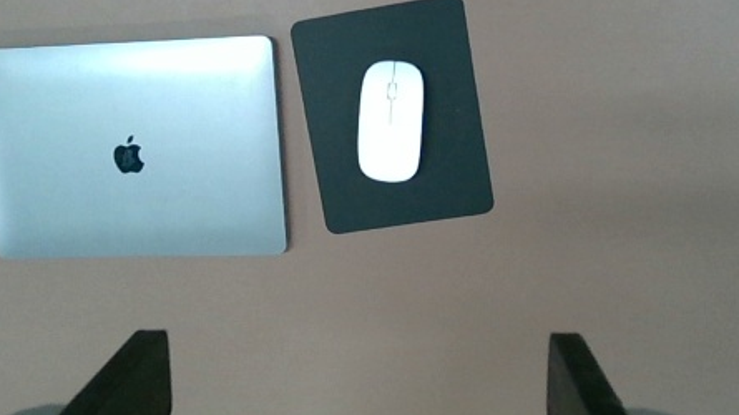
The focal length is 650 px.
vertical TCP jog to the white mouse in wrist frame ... up by 2 inches
